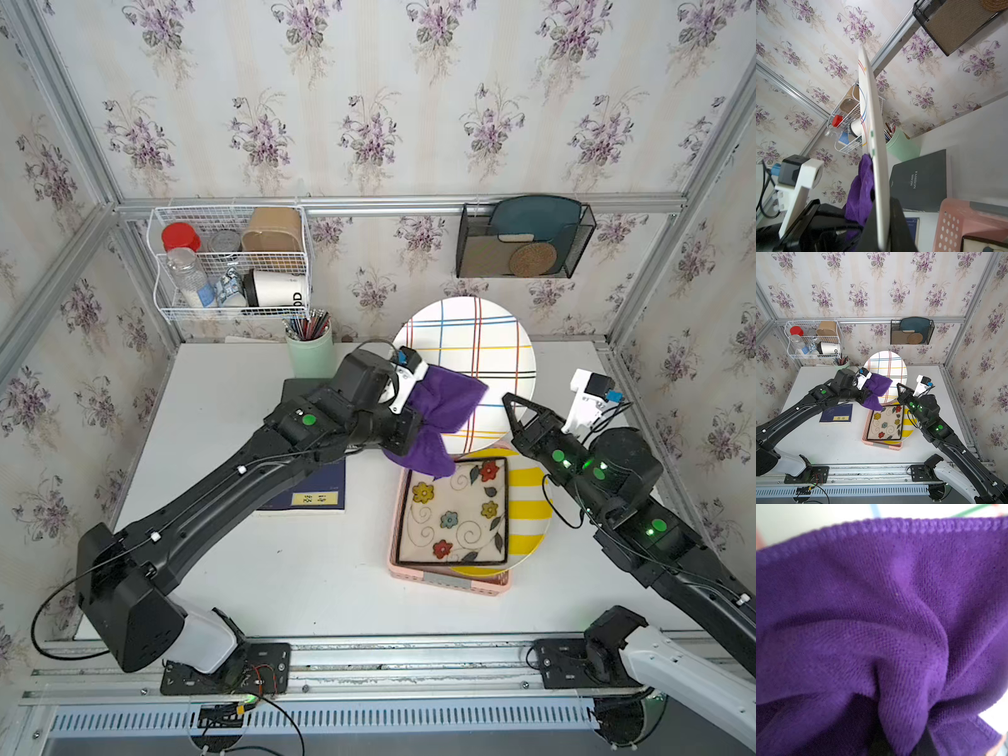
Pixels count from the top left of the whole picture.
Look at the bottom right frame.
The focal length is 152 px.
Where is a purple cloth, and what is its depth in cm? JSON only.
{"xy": [878, 602], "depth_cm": 6.5}
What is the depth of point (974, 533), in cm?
6.8
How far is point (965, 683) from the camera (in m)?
0.081
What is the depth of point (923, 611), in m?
0.065
